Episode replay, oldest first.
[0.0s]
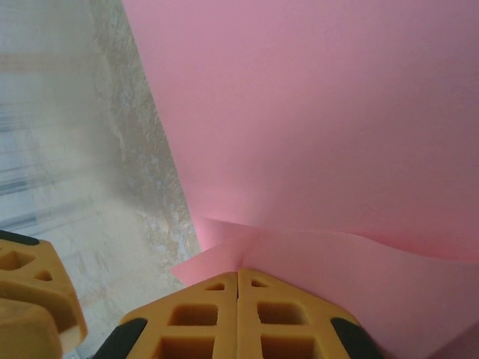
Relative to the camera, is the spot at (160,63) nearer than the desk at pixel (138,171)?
Yes
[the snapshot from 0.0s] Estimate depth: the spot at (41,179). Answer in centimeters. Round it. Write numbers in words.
Thirty-seven centimetres
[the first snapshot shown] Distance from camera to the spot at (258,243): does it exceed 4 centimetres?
Yes
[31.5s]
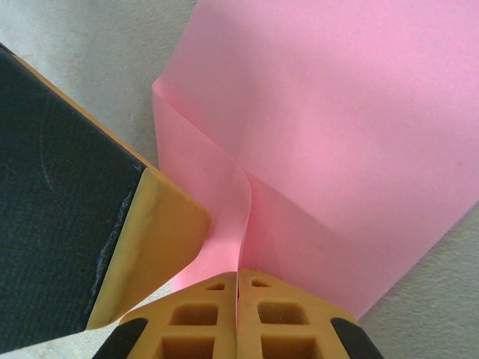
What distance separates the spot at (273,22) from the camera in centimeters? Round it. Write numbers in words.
Nine centimetres
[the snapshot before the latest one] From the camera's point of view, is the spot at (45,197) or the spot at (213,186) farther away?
The spot at (45,197)
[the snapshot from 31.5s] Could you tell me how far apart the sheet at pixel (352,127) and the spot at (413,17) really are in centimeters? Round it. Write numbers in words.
Three centimetres
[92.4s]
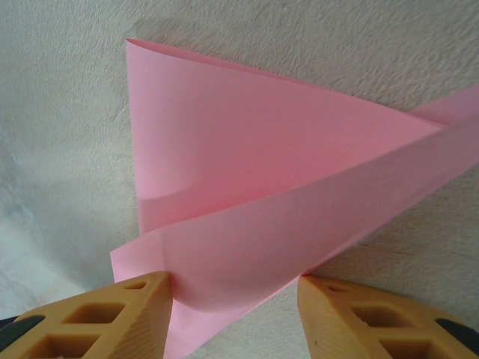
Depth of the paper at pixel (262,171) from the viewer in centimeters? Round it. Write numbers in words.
Seven centimetres
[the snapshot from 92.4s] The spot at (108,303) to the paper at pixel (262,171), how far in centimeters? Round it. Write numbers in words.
Five centimetres
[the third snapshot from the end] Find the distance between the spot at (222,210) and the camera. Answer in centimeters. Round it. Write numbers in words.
Nine centimetres
